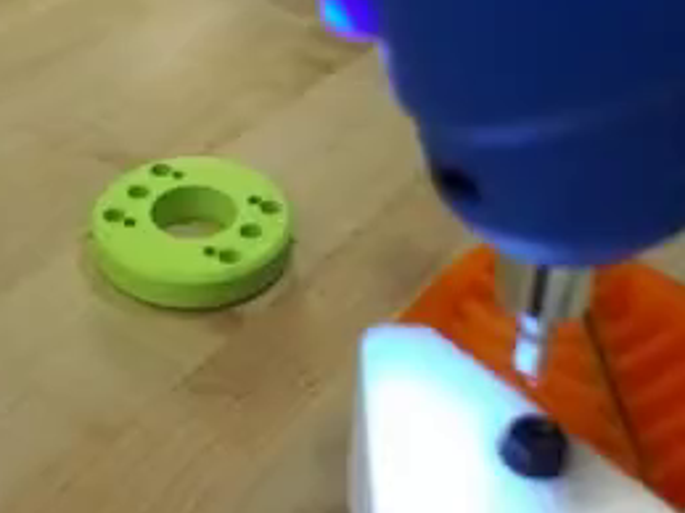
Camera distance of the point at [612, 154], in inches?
Around 3.4 inches
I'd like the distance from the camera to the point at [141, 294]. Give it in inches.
Around 15.9 inches
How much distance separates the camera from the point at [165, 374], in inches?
Around 14.9 inches
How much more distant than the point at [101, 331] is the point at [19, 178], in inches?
Around 2.9 inches
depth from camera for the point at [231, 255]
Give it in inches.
Around 16.1 inches
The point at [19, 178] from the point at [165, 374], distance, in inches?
Around 5.9 inches
